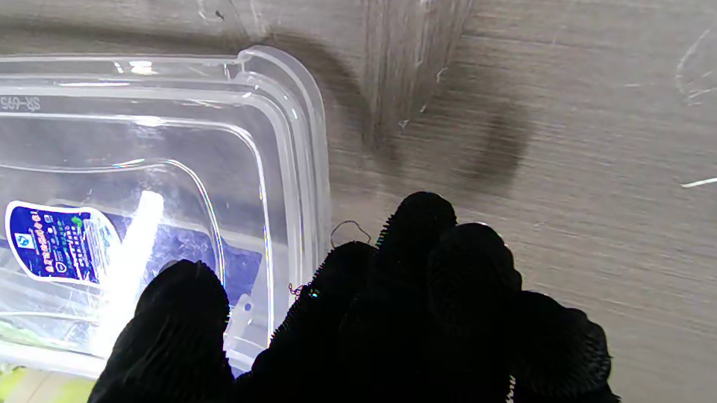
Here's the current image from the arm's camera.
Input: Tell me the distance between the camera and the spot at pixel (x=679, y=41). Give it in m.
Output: 0.103 m.
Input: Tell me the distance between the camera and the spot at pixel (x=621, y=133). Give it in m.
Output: 0.123 m.
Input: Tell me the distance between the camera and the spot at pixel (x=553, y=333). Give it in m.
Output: 0.092 m.
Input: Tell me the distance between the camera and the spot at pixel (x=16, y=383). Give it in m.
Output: 0.568 m.
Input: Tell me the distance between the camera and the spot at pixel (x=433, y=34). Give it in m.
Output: 0.114 m.
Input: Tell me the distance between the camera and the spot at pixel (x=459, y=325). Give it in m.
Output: 0.095 m.
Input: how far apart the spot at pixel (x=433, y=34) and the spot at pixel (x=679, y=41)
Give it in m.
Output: 0.055 m.
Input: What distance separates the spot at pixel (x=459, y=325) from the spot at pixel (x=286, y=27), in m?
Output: 0.096 m.
